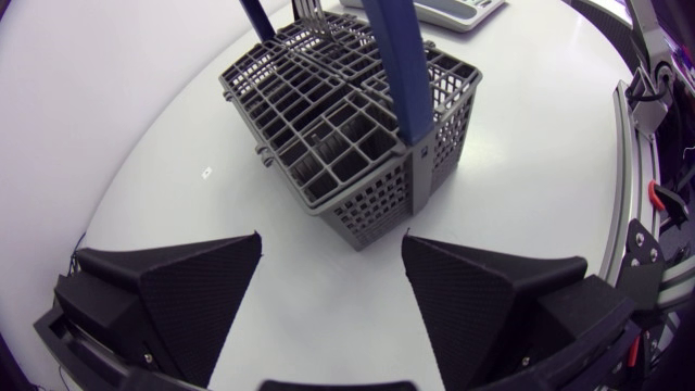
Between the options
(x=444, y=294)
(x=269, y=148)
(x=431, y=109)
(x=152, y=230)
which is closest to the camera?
(x=444, y=294)

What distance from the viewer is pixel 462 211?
21.5cm

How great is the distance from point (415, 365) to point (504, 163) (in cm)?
22.0

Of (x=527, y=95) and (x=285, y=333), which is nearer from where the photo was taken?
(x=285, y=333)

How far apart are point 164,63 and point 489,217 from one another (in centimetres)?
74.9

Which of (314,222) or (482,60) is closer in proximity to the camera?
(314,222)

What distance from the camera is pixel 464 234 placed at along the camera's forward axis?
0.205 metres

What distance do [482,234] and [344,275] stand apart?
13.7 centimetres

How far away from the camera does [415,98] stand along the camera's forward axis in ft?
0.362

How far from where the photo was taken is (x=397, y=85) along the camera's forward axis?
0.104 m

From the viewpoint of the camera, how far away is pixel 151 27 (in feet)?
1.311

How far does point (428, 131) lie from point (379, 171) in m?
0.037

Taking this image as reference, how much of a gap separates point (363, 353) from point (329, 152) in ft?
0.582

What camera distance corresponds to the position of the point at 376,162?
0.132 m

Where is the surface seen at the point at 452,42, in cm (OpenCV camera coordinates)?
(19.2, -22.5, 33.6)

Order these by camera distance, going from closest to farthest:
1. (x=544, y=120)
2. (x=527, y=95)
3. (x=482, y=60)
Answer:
(x=544, y=120) < (x=527, y=95) < (x=482, y=60)

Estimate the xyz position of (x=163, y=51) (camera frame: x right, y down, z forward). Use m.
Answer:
(-0.455, -0.329, 0.464)

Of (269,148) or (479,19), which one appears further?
(479,19)

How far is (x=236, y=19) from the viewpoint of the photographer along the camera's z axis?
56.9 centimetres

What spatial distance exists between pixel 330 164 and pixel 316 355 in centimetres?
18.2

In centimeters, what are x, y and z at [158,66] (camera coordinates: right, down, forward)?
(-47.2, -29.0, 47.3)

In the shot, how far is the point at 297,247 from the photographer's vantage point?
0.811 feet

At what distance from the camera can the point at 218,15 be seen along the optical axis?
52.4 centimetres
